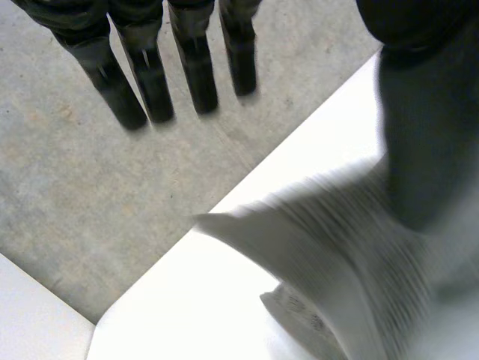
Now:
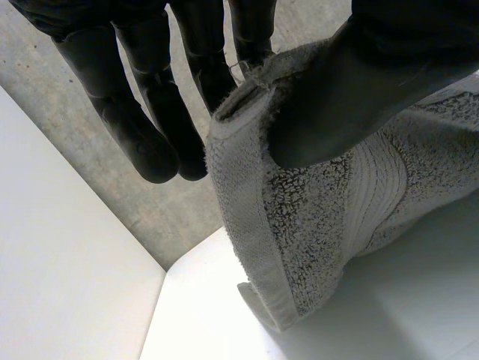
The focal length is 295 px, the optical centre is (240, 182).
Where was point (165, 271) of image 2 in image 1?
[94, 324]
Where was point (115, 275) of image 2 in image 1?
[37, 342]
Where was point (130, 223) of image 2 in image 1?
[51, 282]
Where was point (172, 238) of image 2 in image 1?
[98, 290]
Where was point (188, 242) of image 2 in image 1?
[116, 291]
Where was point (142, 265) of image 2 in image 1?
[68, 324]
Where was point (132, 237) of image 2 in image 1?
[54, 297]
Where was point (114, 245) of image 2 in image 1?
[34, 310]
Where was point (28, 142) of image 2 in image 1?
out of view
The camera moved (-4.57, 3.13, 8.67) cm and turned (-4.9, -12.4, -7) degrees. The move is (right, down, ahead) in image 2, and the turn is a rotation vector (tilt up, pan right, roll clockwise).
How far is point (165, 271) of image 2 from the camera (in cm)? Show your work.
Same point in image 1: (94, 324)
Lens distortion: small
Corrected for the turn = (94, 324) rotated by (4.9, 12.4, 7) degrees = (157, 271)
Shift in x = 157 - 165 = -8 px, too small to triangulate
Estimated depth ≈ 74.6 cm
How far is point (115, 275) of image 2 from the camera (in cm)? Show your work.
Same point in image 1: (37, 342)
Lens distortion: small
Corrected for the turn = (37, 342) rotated by (4.9, 12.4, 7) degrees = (112, 277)
Shift in x = 112 - 115 = -3 px, too small to triangulate
Estimated depth ≈ 54.8 cm
